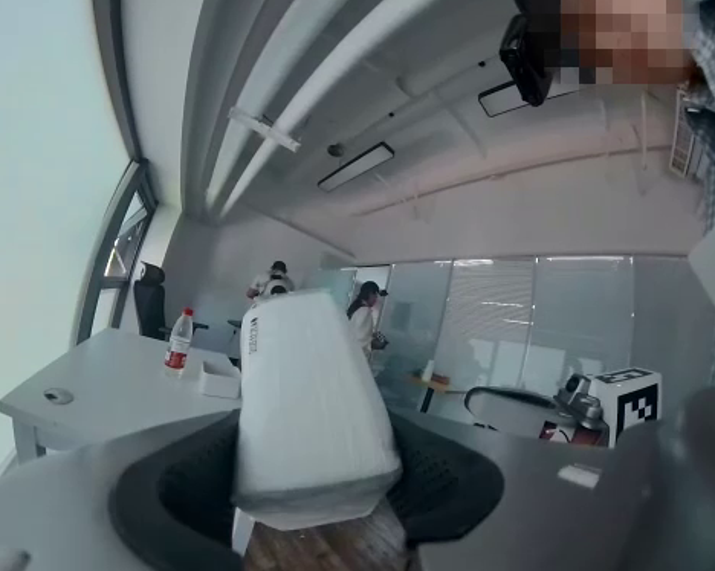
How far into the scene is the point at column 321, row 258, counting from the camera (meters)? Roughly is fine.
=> 4.30m
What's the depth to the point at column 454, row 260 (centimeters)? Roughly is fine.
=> 326cm
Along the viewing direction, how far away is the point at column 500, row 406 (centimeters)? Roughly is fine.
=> 18cm
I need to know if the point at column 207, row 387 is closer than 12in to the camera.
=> no
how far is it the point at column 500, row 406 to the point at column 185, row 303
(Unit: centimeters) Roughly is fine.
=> 363cm
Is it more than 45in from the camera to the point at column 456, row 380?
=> yes
